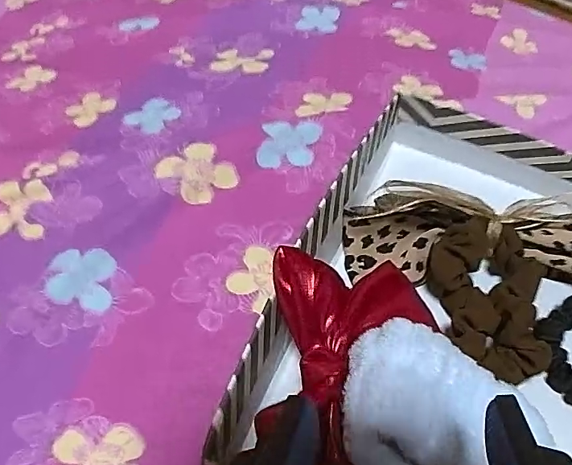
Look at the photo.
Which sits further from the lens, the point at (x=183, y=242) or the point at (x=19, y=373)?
The point at (x=183, y=242)
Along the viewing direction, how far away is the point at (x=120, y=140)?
~30.0 cm
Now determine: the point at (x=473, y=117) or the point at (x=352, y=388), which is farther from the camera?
The point at (x=473, y=117)
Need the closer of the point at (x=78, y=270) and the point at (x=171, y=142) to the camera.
The point at (x=78, y=270)
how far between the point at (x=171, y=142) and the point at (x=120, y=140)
~3.6 cm
